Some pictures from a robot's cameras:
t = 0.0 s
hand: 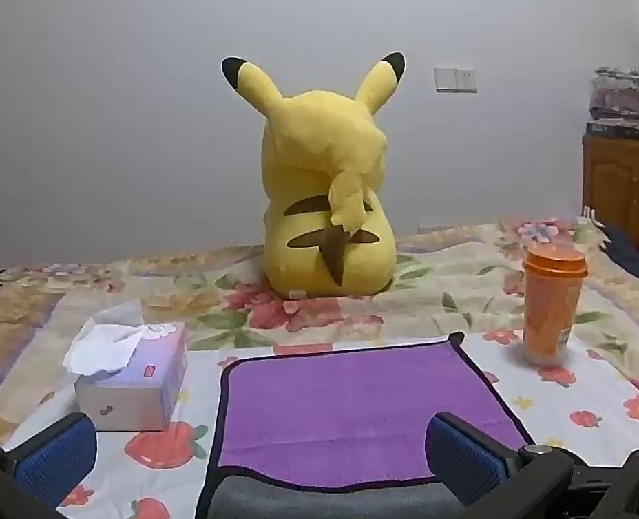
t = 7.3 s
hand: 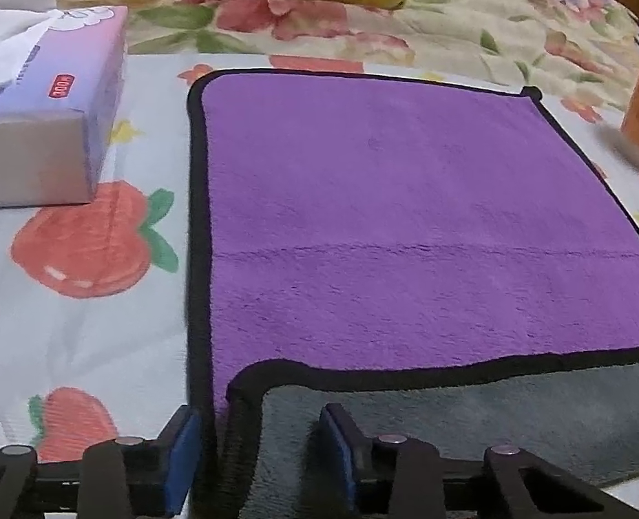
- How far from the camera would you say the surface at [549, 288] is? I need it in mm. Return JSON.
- {"value_mm": 251}
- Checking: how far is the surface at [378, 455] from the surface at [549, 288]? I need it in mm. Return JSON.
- {"value_mm": 184}
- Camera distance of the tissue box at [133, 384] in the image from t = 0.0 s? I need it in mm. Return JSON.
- {"value_mm": 463}
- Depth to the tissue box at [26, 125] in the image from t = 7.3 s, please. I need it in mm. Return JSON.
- {"value_mm": 202}
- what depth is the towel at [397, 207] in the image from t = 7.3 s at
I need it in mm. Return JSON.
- {"value_mm": 272}
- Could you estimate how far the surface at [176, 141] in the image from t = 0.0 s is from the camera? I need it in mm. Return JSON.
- {"value_mm": 1797}
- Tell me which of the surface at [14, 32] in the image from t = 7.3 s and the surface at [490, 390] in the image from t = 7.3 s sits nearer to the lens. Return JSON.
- {"value": "surface at [490, 390] in the image from t = 7.3 s"}
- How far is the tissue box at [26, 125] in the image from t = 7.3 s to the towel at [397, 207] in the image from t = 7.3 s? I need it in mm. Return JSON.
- {"value_mm": 192}
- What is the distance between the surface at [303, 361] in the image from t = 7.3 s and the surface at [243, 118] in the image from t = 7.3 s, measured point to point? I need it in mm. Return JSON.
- {"value_mm": 181}
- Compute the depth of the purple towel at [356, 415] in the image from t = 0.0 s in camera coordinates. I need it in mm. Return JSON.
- {"value_mm": 498}
